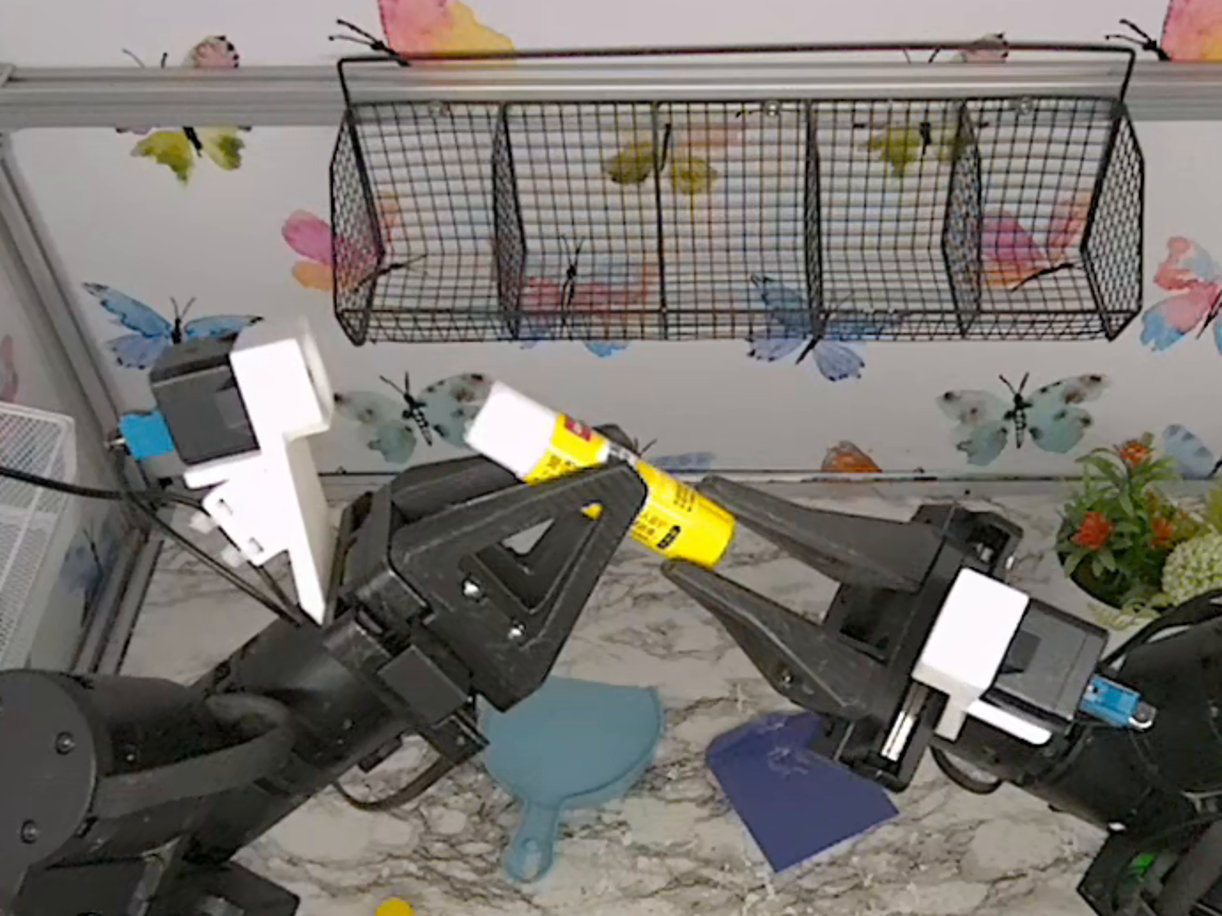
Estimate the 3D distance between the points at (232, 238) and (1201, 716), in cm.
89.6
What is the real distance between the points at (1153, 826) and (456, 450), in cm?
88.3
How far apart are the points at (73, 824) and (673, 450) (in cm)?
92.8
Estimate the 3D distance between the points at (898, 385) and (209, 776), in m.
0.908
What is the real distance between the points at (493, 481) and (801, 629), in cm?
11.4
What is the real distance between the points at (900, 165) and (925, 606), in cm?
64.6
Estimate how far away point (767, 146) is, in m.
0.967
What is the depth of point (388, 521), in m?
0.439
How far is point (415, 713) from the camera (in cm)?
41.5
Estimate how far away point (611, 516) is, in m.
0.432
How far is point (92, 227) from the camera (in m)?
1.062
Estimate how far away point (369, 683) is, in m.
0.409
